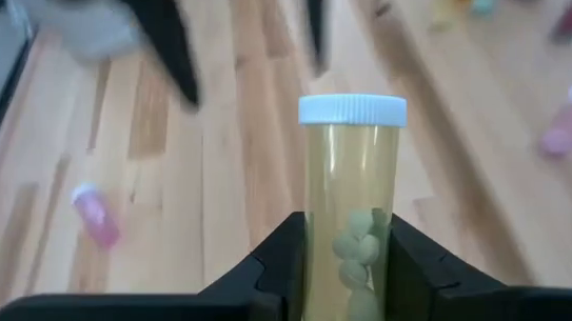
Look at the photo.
Which is the closer of the two, the point at (50, 132) or the white cap at (353, 111)? Answer: Between the point at (50, 132) and the white cap at (353, 111), the one that comes first in depth is the white cap at (353, 111).
Which is the closer of the two, the point at (379, 144) or the point at (436, 86)? Answer: Between the point at (379, 144) and the point at (436, 86), the one that comes first in depth is the point at (379, 144).
Which is the closer of the two, the point at (491, 226) or the point at (425, 40)? Answer: Between the point at (491, 226) and the point at (425, 40), the one that comes first in depth is the point at (491, 226).
